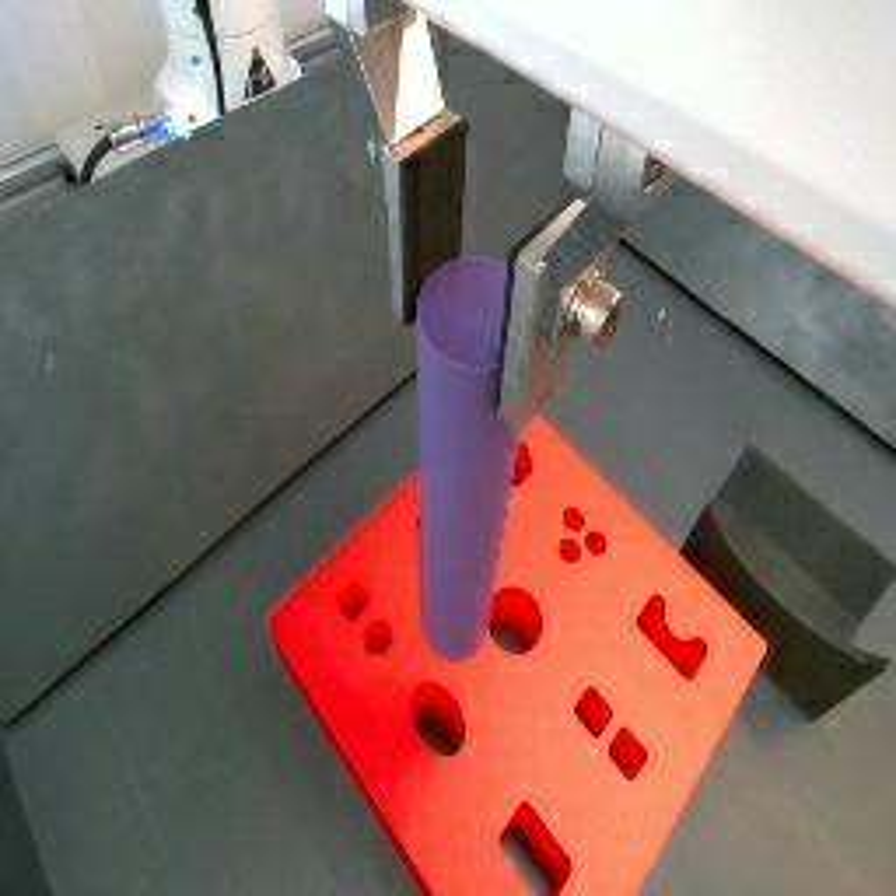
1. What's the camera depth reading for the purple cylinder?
0.17 m
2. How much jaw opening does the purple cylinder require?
0.03 m
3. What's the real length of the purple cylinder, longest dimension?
0.14 m
